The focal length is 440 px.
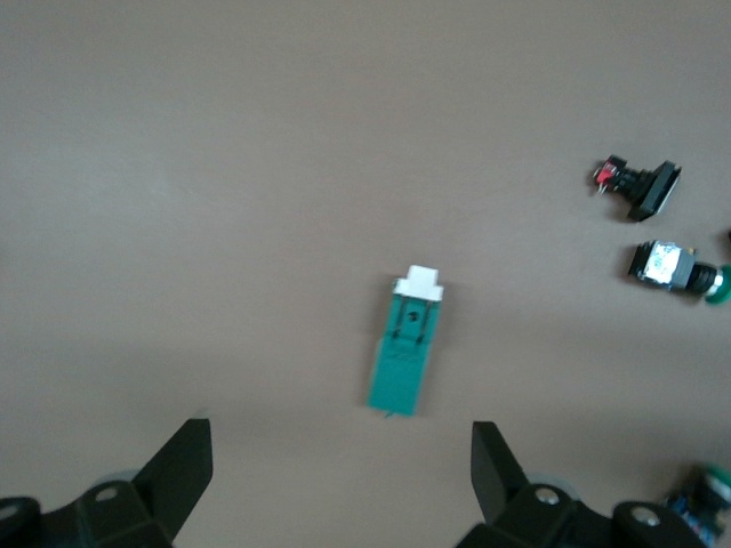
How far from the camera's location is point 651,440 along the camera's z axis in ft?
1.377

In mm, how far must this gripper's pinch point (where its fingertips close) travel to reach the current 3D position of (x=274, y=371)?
279

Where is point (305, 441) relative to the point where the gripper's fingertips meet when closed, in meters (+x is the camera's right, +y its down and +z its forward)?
(-0.051, 0.095, 0.262)

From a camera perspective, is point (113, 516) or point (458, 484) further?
point (458, 484)

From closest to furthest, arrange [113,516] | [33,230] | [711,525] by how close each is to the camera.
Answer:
[113,516], [711,525], [33,230]

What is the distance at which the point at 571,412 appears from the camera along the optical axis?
0.422m

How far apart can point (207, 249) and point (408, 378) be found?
0.757ft

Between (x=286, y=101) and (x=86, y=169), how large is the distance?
21.2 centimetres

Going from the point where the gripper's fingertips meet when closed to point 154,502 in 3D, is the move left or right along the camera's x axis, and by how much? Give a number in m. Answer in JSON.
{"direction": "left", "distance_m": 0.045}

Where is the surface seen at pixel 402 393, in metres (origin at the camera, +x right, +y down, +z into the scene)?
(0.030, 0.102, 0.395)

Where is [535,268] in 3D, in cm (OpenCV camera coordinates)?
(16.1, -1.0, 42.8)

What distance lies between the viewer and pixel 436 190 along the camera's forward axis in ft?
1.418

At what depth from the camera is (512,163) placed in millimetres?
431

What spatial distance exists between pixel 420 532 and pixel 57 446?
364 millimetres

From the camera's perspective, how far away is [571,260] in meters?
0.427

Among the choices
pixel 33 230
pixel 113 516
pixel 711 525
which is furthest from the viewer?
pixel 33 230

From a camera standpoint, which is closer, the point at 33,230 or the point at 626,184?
the point at 626,184

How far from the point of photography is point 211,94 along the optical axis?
44.0 cm

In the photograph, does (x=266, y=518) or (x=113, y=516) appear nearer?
(x=113, y=516)

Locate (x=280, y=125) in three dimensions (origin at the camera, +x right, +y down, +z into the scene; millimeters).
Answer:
(-88, -153, 438)

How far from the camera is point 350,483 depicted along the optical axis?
1.391 feet

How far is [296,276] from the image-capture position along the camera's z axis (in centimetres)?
43.3

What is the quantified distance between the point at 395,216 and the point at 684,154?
0.944 feet

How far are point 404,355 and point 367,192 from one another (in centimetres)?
16.2

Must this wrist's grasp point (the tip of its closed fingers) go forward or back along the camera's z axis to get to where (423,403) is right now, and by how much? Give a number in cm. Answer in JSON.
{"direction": "forward", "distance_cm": 26.2}

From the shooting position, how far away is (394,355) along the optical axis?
39.4cm
